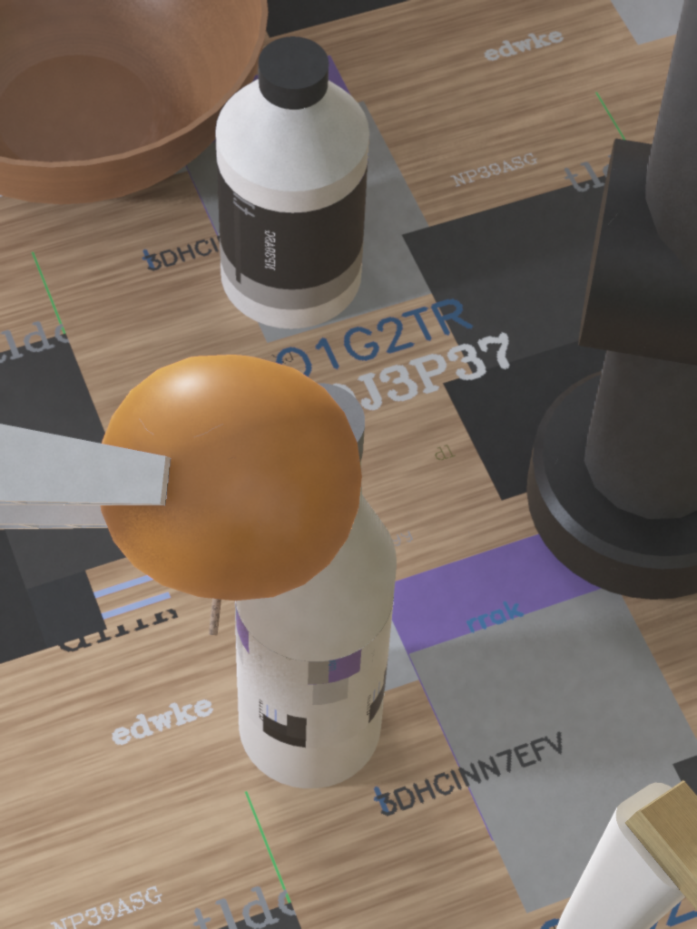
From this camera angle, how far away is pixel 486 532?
0.957 meters

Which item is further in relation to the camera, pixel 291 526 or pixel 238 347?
pixel 238 347

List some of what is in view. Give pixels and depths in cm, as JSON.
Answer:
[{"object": "bottle", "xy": [291, 190], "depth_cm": 92.8}]

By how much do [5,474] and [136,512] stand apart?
3.7 cm

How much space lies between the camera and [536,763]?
89.7cm

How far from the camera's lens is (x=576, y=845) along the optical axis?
2.881 ft

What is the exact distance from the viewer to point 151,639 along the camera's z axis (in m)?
0.923

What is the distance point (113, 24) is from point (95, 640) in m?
0.350

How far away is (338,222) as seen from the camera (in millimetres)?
959

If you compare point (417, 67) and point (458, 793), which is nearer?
point (458, 793)

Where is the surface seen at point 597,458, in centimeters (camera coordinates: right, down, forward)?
(10.6, -0.3, 91.6)

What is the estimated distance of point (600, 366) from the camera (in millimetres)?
1007

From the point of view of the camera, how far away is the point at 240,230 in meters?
0.966

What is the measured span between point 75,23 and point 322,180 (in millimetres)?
239

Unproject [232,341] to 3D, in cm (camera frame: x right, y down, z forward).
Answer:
(-5.4, -5.8, 100.9)

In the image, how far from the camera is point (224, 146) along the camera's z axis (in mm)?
937

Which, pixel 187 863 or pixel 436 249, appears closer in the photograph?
pixel 187 863

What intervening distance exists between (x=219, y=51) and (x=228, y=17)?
17 mm
